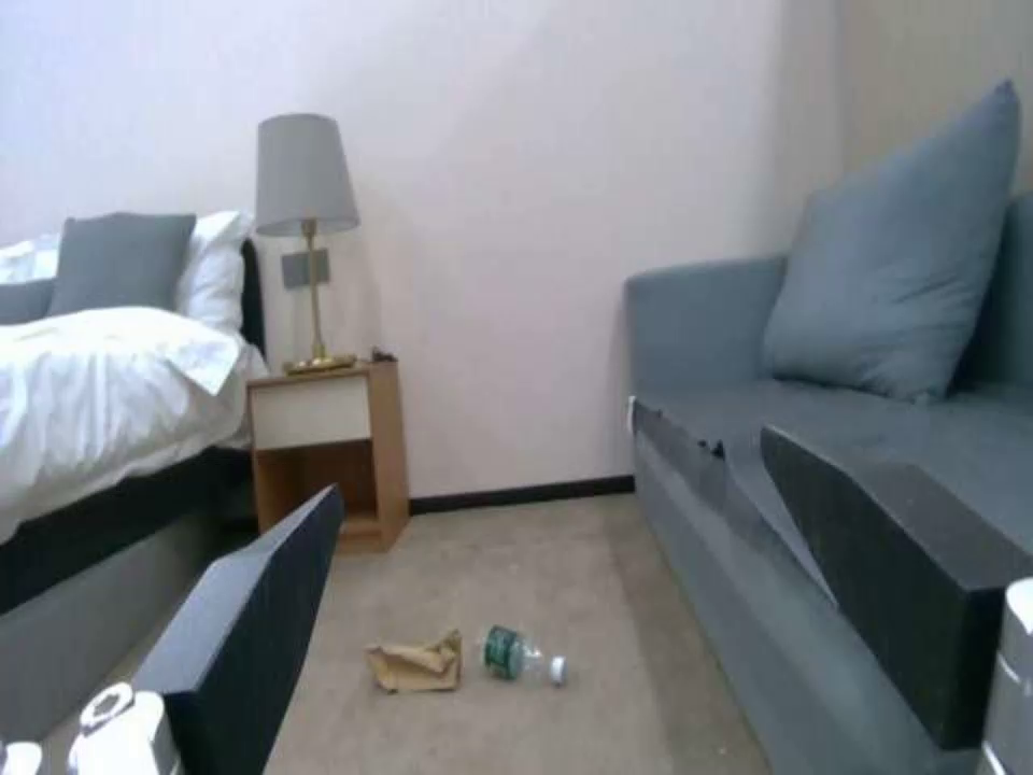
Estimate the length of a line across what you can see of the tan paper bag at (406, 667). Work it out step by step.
Actual size ≈ 16.4 cm
Edges: (373, 674), (460, 658)
Apparent size = sqrt((460 - 373)^2 + (674 - 658)^2) = 88 px
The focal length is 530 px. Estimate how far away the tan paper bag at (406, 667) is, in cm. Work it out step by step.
Distance = focal length * actual size / apparent size = 530 * 16.4 / 88 = 98.8 cm
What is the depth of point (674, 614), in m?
1.089
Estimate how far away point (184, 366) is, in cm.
131.8
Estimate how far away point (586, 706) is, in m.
0.861
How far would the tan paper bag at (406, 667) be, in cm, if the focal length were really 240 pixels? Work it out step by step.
Distance = focal length * actual size / apparent size = 240 * 16.4 / 88 = 44.7 cm
